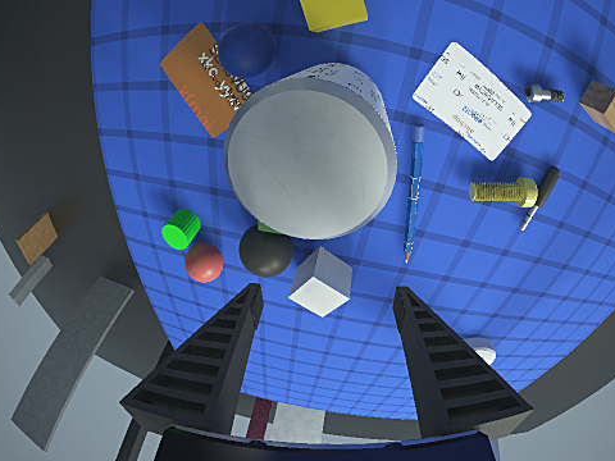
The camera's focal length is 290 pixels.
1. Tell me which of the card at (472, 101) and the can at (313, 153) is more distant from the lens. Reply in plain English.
It's the card.
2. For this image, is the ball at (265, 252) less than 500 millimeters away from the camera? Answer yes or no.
yes
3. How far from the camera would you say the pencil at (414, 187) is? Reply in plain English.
214 millimeters or so.
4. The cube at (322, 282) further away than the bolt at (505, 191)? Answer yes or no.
yes
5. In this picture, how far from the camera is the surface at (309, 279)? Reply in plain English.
249 millimeters or so.
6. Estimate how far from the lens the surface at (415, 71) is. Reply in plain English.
Looks like 168 millimeters.
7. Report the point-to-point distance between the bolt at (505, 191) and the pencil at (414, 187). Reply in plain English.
Best guess: 76 millimeters.
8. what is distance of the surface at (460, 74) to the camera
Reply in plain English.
The depth is 160 millimeters.
